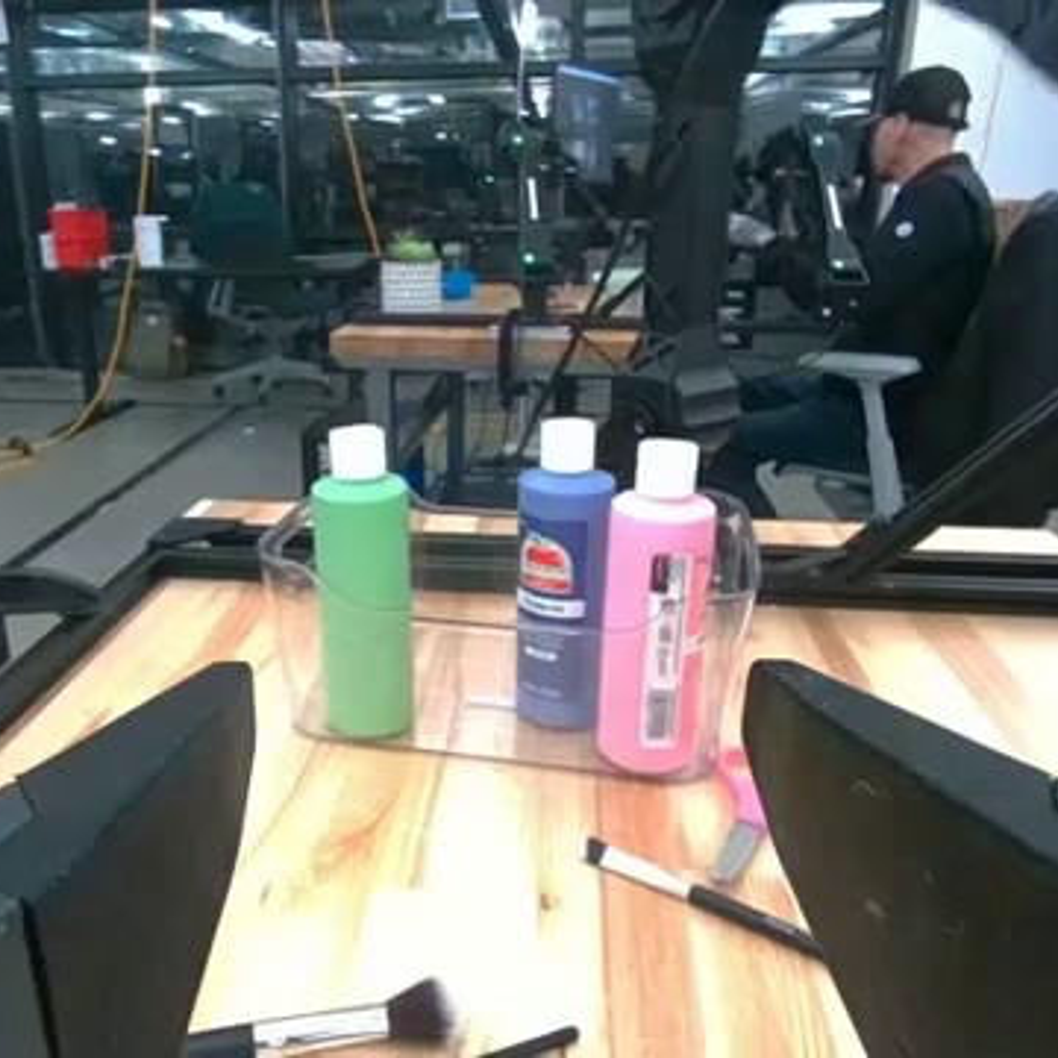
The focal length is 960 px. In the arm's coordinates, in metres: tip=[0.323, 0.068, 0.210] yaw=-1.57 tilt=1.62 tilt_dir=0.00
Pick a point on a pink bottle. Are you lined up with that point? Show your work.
Pink bottle: at (662, 533)
Where the gripper would land if lowered vertically: below the image
Offset right in the image ≈ 0.093 m
Offset up in the image ≈ 0.321 m
Image right, in the arm's axes = (cos(yaw), sin(yaw)) = (cos(-1.57), sin(-1.57)) = (0.001, -1.000)
Image up, in the arm's axes = (-sin(yaw), cos(yaw)) = (1.000, 0.001)
Move = offset right × image right + offset up × image up = 0.093 × (0.001, -1.000) + 0.321 × (1.000, 0.001) = (0.321, -0.093) m
New position = tip + move = (0.323, 0.068) + (0.321, -0.093) = (0.644, -0.025) m
Distance to move = √(0.321² + (-0.093)²) = 0.334 m
Lined up (within 0.02 m)? 0.334 ≥ 0.02, so no
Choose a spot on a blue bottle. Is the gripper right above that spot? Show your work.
Blue bottle: at (571, 489)
Where the gripper would land if lowered vertically: below the image
Offset right in the image ≈ 0.054 m
Offset up in the image ≈ 0.347 m
Image right, in the arm's axes = (cos(yaw), sin(yaw)) = (cos(-1.57), sin(-1.57)) = (0.001, -1.000)
Image up, in the arm's axes = (-sin(yaw), cos(yaw)) = (1.000, 0.001)
Move = offset right × image right + offset up × image up = 0.054 × (0.001, -1.000) + 0.347 × (1.000, 0.001) = (0.347, -0.054) m
New position = tip + move = (0.323, 0.068) + (0.347, -0.054) = (0.670, 0.014) m
Distance to move = √(0.347² + (-0.054)²) = 0.351 m
Lined up (within 0.02 m)? 0.351 ≥ 0.02, so no
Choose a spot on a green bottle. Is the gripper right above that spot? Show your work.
Green bottle: at (360, 495)
Where the gripper would land if lowered vertically: below the image
Offset right in the image ≈ -0.048 m
Offset up in the image ≈ 0.353 m
Image right, in the arm's axes = (cos(yaw), sin(yaw)) = (cos(-1.57), sin(-1.57)) = (0.001, -1.000)
Image up, in the arm's axes = (-sin(yaw), cos(yaw)) = (1.000, 0.001)
Move = offset right × image right + offset up × image up = -0.048 × (0.001, -1.000) + 0.353 × (1.000, 0.001) = (0.353, 0.048) m
New position = tip + move = (0.323, 0.068) + (0.353, 0.048) = (0.676, 0.116) m
Distance to move = √(0.353² + 0.048²) = 0.356 m
Lined up (within 0.02 m)? 0.356 ≥ 0.02, so no
